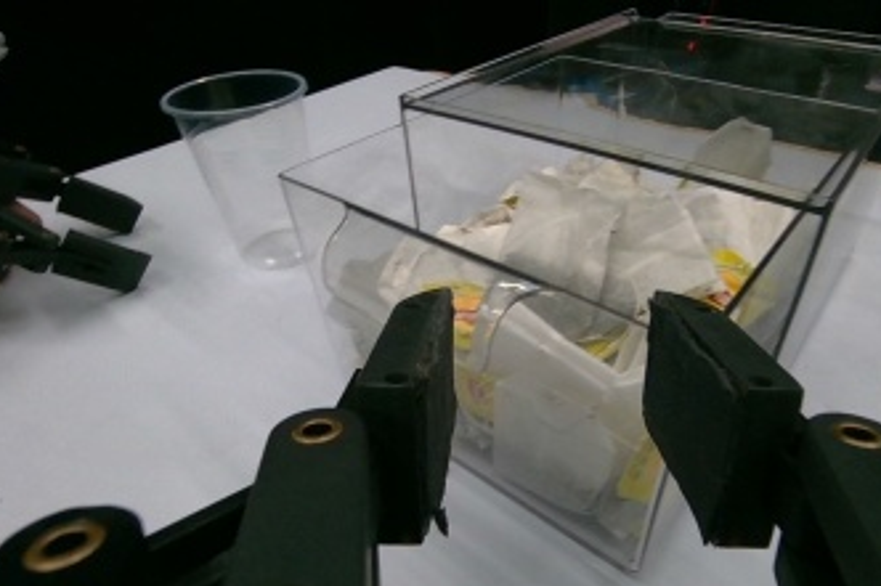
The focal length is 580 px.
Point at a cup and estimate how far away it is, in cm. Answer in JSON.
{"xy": [242, 147], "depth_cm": 28.3}
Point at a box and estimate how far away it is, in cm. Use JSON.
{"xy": [606, 266], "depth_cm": 19.4}
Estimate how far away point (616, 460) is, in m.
0.15
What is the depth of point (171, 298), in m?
0.31
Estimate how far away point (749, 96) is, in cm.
30.3
